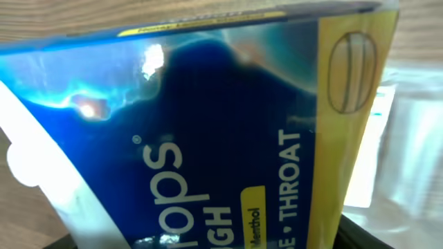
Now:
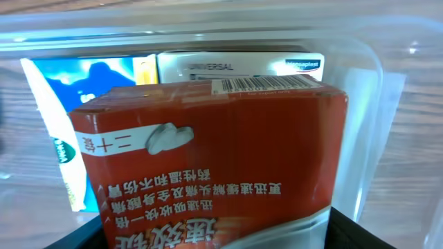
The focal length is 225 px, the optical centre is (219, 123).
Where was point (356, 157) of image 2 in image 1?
[412, 171]
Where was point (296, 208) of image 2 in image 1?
moved
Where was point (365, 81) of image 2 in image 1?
[422, 116]
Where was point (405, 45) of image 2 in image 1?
out of view
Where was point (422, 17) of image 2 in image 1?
out of view
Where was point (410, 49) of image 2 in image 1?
out of view
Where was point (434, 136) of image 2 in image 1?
out of view
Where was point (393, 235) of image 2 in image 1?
out of view
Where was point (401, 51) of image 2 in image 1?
out of view
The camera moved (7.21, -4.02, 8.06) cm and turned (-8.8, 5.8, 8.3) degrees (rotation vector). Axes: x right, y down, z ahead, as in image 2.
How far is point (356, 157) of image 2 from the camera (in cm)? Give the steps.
In image 1: (412, 171)
Lens distortion: small
Without the rotation = (412, 171) rotated by (8.8, -5.8, -8.3) degrees = (376, 109)
Disparity in y = 109 - 157 = -48 px
Pixels from centre = 109 - 123 = -14 px
Depth = (focal length × move down - pixels from centre × move ahead) / disparity = (225 × (-4.02) - (-14) × 8.06) / (-48) = (-904.5 - (-112.84)) / (-48) = -791.66 / (-48) = 16.5 cm
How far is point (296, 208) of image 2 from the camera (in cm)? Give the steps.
In image 1: it moved, so can't triangulate
Estimated depth ≈ 6.3 cm
